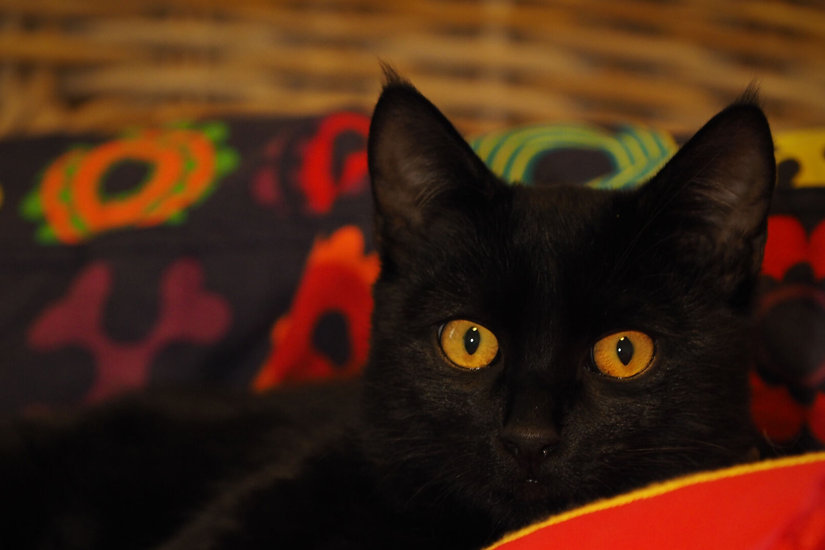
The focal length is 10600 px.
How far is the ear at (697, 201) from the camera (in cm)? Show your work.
Opposite edges: (757, 103), (647, 225)
Real span ≈ 4.1 cm
Span in pixels = sqrt((757 - 647)^2 + (225 - 103)^2) = 164 px
Depth = focal length * real span / span in pixels = 10600 * 4.1 / 164 = 265.0 cm
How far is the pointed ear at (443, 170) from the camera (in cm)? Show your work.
Opposite edges: (394, 72), (394, 268)
Real span ≈ 5.0 cm
Span in pixels = 268 - 72 = 196 px
Depth = focal length * real span / span in pixels = 10600 * 5.0 / 196 = 270.4 cm
